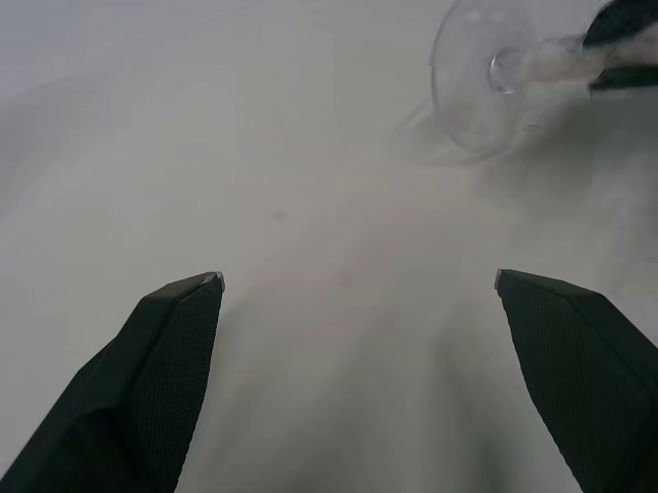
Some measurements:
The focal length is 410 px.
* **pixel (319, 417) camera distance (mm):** 114
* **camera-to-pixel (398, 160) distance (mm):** 191
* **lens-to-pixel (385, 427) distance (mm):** 116
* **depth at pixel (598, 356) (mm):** 66
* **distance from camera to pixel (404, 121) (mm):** 209
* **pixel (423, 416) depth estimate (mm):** 118
